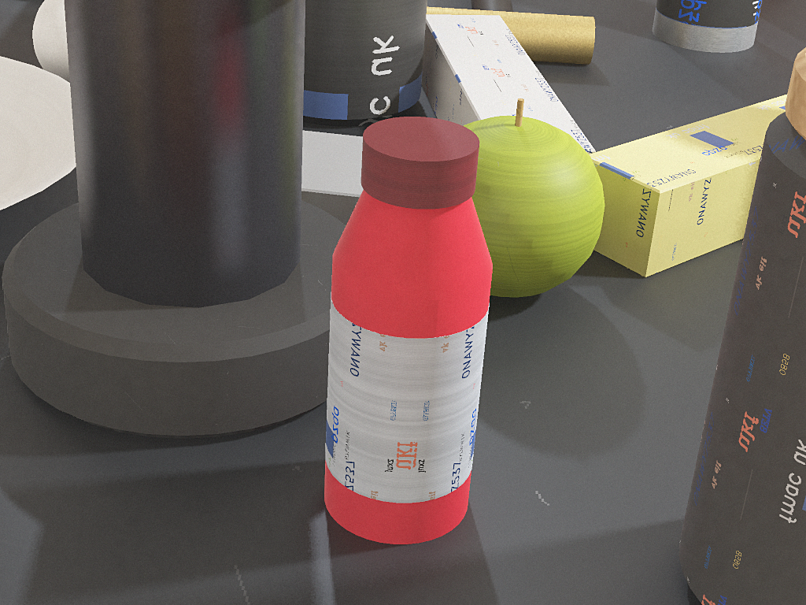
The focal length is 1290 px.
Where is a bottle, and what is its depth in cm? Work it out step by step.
Pixel: (407, 335)
Edge pixels: (399, 544), (419, 117)
Size in the image = √((419 − 399)² + (544 − 117)²) = 427 px
Real size ≈ 12.1 cm
Distance from the camera = focal length × real size / size in the image = 1290 × 12.1 / 427 = 36.6 cm
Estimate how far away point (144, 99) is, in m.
0.38
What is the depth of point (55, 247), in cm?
43.8
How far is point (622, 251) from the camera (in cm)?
52.4
